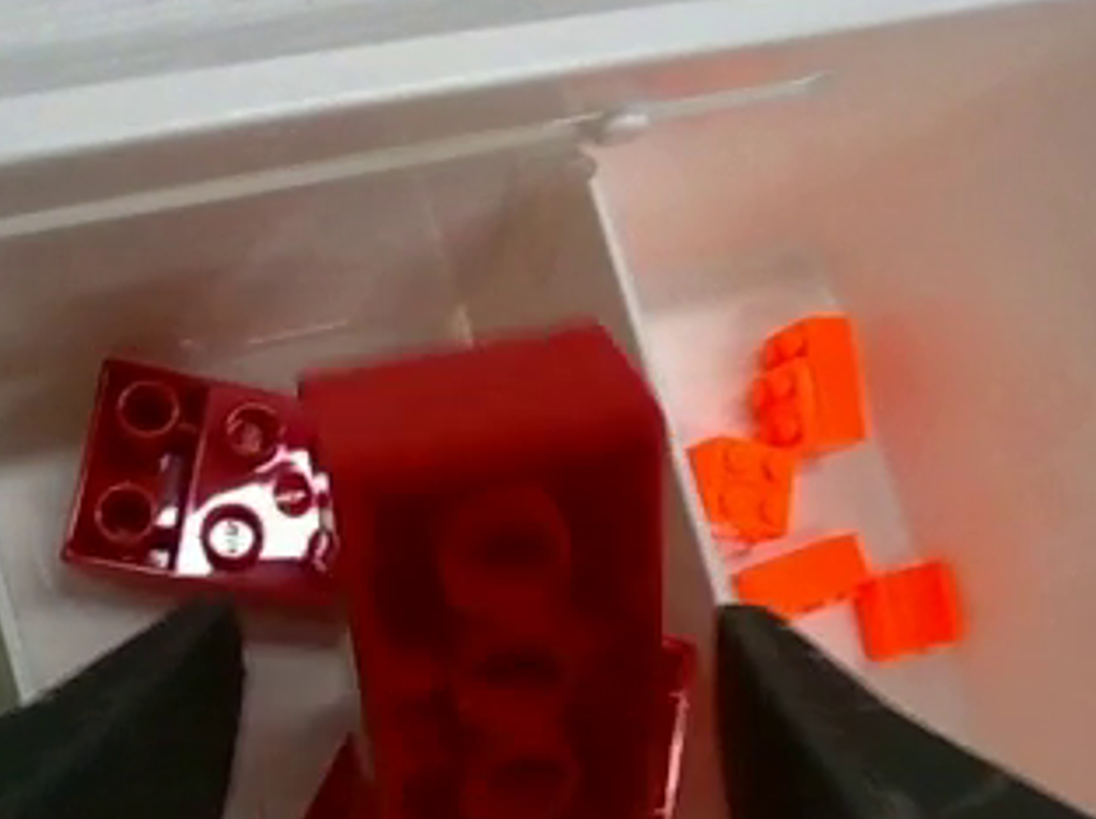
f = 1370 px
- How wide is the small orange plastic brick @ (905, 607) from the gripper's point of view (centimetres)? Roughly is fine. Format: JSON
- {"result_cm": 2}
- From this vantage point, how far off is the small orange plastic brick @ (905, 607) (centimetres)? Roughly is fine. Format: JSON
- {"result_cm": 26}
